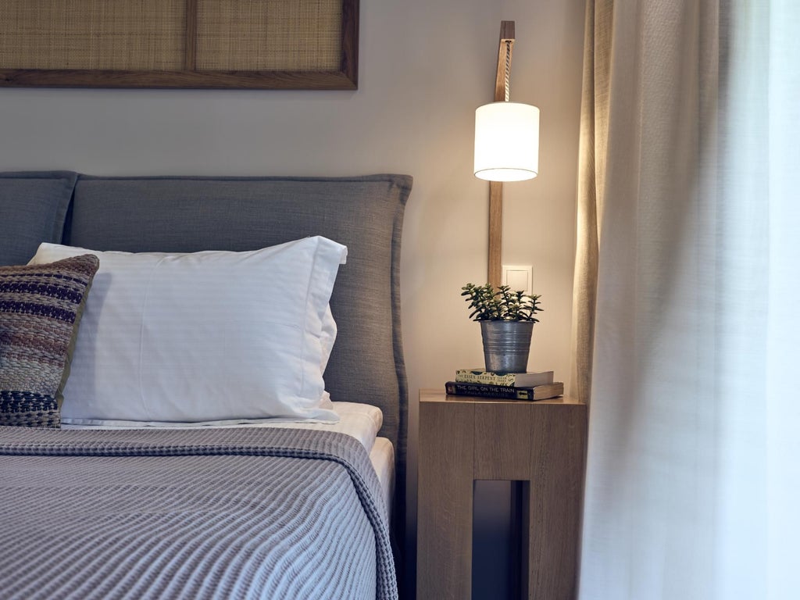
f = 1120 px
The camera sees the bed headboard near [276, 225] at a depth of 266.2 cm.
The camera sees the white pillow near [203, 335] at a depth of 228.6 cm.
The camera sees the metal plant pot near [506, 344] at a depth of 245.6 cm.
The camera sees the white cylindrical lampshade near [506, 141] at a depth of 252.3 cm.
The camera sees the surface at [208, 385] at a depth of 226.9 cm.
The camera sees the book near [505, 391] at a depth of 237.3 cm.
